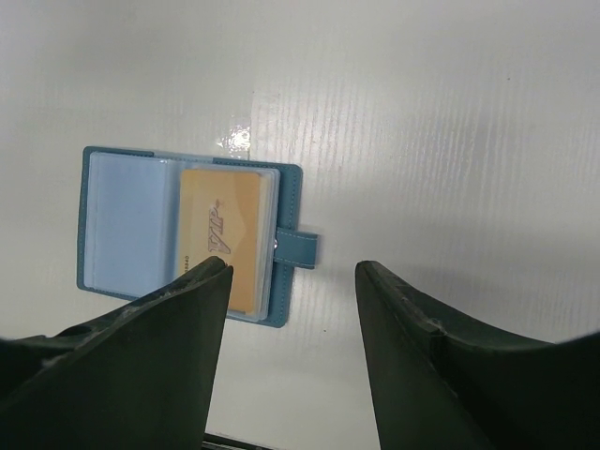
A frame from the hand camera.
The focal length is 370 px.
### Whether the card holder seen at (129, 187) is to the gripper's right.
No.

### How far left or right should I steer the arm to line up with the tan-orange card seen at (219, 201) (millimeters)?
46 millimeters left.

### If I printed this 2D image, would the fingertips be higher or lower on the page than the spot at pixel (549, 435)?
Higher.

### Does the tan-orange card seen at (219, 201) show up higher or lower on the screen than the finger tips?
Higher.

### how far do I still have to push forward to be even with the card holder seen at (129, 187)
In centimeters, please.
About 9.4 centimeters.

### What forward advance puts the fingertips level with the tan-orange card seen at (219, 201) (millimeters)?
About 76 millimeters.

